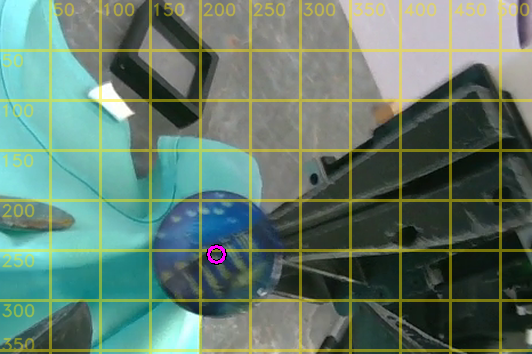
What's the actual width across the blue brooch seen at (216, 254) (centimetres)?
4.4 cm
